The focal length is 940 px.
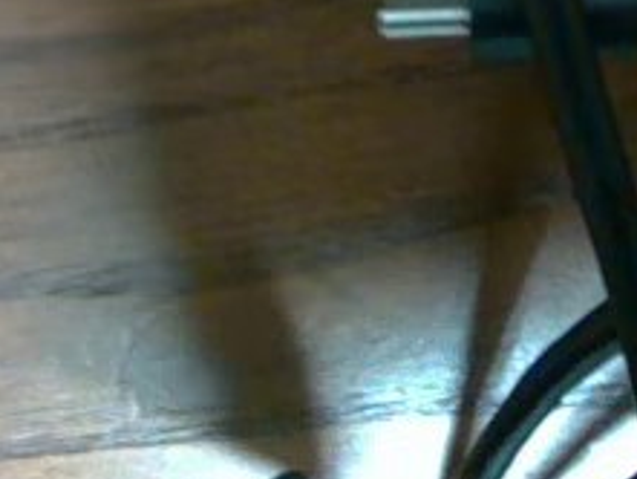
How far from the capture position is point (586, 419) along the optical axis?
0.101 meters

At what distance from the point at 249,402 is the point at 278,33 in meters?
0.041

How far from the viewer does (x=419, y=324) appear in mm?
101

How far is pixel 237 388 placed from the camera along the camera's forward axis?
10.7 cm

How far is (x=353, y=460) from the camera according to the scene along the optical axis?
108 millimetres

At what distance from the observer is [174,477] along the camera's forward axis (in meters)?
0.113

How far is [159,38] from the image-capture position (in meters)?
0.095

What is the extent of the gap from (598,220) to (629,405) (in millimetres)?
27

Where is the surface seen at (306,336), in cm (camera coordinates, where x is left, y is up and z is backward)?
(0.1, -1.0, -10.3)

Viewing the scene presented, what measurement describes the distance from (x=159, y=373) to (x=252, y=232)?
0.066 feet

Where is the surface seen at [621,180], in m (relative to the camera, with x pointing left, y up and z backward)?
(-0.028, 0.005, -0.083)

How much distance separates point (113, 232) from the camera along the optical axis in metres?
0.103

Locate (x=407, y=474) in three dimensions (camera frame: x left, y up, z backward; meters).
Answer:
(-0.010, -0.027, -0.108)

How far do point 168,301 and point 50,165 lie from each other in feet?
0.058

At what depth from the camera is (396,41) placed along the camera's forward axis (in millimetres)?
90

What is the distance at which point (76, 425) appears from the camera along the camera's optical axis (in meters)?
0.112

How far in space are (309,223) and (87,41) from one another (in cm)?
2.7
